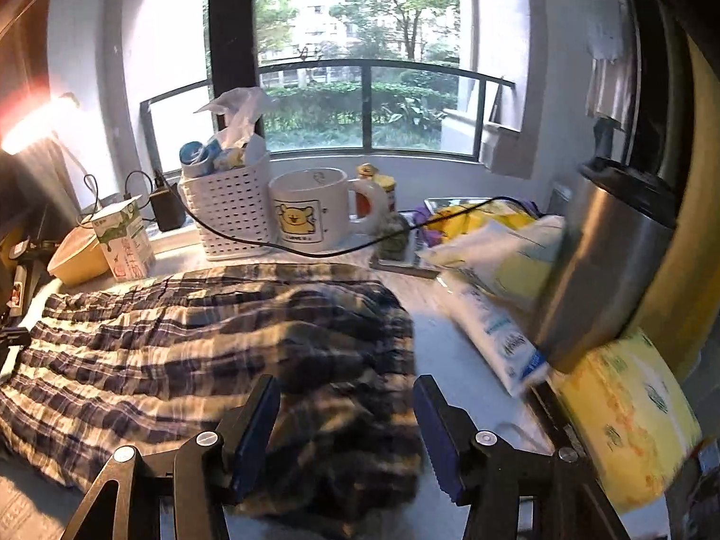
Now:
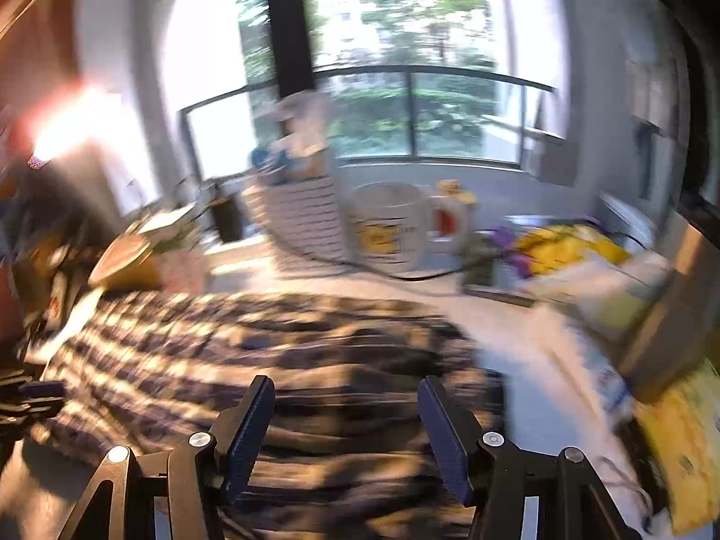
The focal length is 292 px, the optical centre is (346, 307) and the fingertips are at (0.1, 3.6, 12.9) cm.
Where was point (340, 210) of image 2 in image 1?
[263, 195]
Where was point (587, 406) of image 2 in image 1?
[493, 371]
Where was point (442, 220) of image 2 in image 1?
[359, 202]
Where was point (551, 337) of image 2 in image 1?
[453, 304]
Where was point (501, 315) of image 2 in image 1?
[406, 285]
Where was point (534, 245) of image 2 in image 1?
[443, 220]
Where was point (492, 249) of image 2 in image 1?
[396, 225]
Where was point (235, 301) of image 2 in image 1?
[180, 280]
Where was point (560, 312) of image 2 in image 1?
[462, 280]
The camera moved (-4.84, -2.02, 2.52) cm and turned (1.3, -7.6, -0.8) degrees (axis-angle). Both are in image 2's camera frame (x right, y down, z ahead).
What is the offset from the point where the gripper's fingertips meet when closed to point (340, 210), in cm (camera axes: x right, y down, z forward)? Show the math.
Match in image 1: (263, 195)
Lens distortion: too large to triangulate
Depth by eye ≈ 29.7 cm
Right of the camera ≈ -0.7 cm
Down from the camera ≈ -10.2 cm
From the fingertips = (right, down, depth) - fingertips = (-0.7, -10.2, 29.7) - (0.1, 3.6, 12.9) = (-0.8, -13.8, 16.8) cm
Is that point where the fingertips would close? no
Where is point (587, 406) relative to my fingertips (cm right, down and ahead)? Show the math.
Match in image 1: (493, 371)
Lens distortion: too large to triangulate
Depth by eye ≈ 15.9 cm
Right of the camera ≈ 18.8 cm
Down from the camera ≈ 7.7 cm
From the fingertips = (right, down, depth) - fingertips = (18.8, 7.7, 15.9) - (0.1, 3.6, 12.9) = (18.7, 4.1, 3.0) cm
Is that point where the fingertips would close? no
